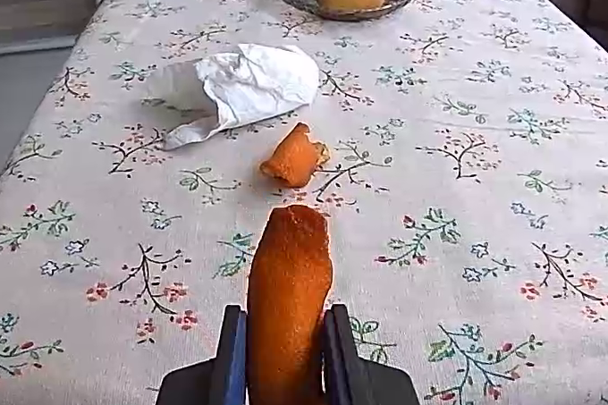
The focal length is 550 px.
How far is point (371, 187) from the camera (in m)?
0.300
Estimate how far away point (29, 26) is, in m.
1.527
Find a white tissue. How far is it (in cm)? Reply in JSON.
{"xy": [243, 85], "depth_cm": 33.7}
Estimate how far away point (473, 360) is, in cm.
20.6
